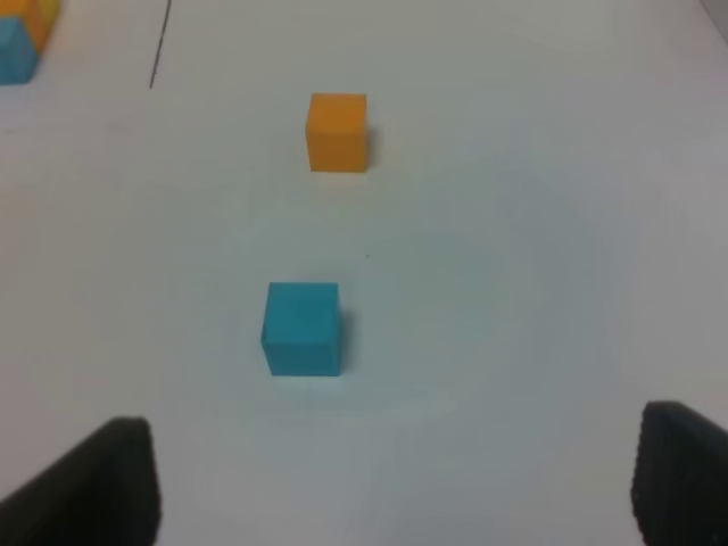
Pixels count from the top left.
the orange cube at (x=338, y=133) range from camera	475 mm
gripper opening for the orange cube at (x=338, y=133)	42 mm
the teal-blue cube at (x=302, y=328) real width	42 mm
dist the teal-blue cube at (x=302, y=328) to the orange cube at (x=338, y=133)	161 mm
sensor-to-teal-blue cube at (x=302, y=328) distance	375 mm
